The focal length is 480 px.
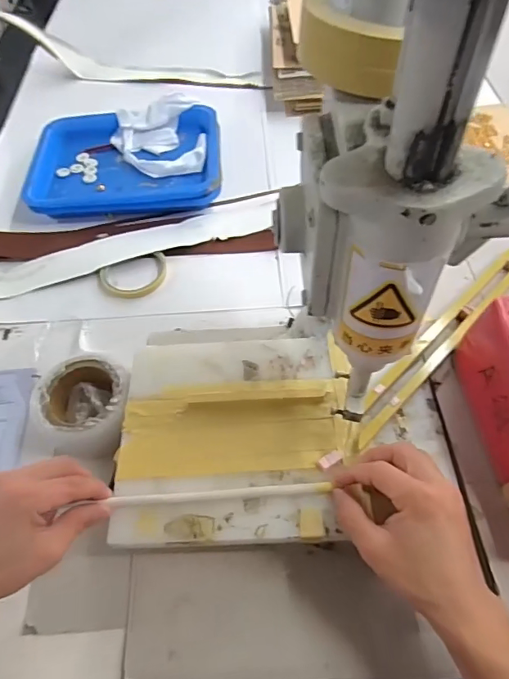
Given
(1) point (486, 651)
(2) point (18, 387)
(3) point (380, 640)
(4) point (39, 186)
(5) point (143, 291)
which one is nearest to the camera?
(1) point (486, 651)

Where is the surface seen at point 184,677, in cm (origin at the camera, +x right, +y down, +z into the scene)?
(-5.7, 27.7, 39.1)

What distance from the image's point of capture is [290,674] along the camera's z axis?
39.8cm

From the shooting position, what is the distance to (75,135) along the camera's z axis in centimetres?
76.1

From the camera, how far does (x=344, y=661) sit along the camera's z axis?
39.8 cm

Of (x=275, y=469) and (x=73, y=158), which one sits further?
(x=73, y=158)

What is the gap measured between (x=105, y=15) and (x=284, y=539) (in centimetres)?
113.7

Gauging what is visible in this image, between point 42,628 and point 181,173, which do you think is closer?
point 42,628

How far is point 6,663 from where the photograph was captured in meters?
0.402

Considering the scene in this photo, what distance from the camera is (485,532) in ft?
1.275

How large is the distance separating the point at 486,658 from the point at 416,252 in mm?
271

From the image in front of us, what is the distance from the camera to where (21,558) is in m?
0.346

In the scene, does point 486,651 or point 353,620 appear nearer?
point 486,651

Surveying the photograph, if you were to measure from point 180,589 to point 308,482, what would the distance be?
14.7cm

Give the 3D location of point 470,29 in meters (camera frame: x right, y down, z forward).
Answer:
(0.076, -0.110, 0.170)

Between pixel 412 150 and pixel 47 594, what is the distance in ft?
1.487

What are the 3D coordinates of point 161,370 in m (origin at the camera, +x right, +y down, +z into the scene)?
(-0.092, 0.030, 0.475)

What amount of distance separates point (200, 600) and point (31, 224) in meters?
0.553

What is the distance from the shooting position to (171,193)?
2.279ft

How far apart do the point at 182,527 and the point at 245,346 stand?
186mm

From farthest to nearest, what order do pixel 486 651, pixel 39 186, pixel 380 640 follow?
1. pixel 39 186
2. pixel 380 640
3. pixel 486 651

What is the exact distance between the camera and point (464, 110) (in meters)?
0.194

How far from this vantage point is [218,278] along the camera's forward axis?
0.634 m
